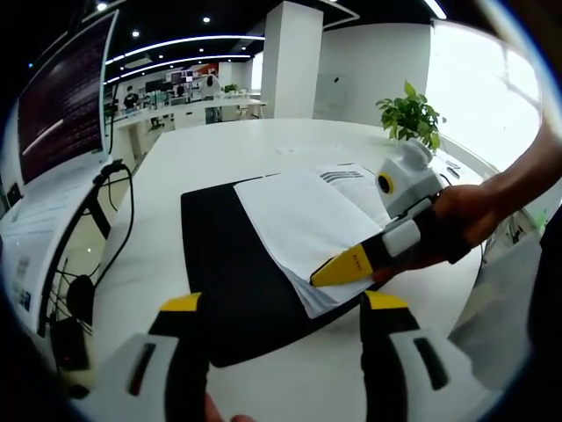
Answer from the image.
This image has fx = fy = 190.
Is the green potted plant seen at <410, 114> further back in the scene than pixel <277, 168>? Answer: Yes.
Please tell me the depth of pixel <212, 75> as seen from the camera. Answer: 326.3 cm.
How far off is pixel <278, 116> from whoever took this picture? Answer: 265.0 cm.
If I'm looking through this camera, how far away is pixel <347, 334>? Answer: 15.9 cm.
